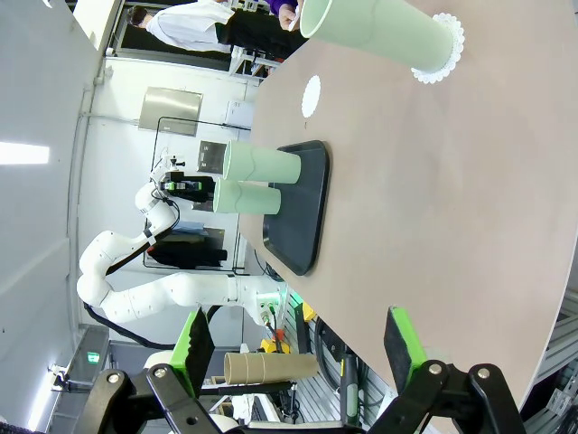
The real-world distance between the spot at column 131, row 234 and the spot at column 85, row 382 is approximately 6.8 feet.
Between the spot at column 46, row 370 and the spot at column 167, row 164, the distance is 12.3 feet.
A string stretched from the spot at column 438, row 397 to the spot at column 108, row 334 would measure 17.1 feet.
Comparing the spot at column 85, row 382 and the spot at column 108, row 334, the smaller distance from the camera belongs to the spot at column 85, row 382.
